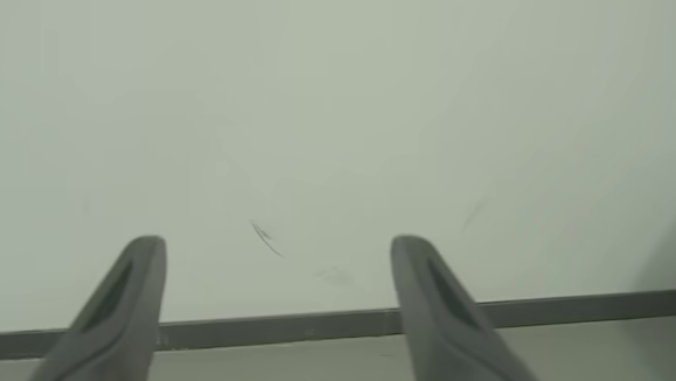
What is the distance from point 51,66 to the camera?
0.554 m

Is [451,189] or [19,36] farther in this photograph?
[451,189]

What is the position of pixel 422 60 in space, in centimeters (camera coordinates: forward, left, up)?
(59.5, -8.6, 13.3)

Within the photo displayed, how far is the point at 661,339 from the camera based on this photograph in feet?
2.597

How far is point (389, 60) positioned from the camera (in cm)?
59.2

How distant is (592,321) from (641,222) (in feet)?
0.536

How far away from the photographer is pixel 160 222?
66.6 cm

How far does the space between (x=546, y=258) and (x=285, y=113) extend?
0.392 m

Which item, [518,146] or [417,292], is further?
[518,146]

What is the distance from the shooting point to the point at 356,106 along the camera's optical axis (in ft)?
2.022

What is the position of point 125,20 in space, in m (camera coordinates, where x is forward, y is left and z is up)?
(0.539, 0.206, 0.165)

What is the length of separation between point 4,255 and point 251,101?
36.6 centimetres

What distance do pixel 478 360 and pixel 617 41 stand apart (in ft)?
2.013

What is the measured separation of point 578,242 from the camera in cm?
74.8

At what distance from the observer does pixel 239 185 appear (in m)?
0.653

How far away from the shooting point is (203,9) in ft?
1.781

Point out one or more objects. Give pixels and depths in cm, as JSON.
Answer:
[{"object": "white wall", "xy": [291, 2], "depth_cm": 54.9}]

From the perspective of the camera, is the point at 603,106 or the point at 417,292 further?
the point at 603,106
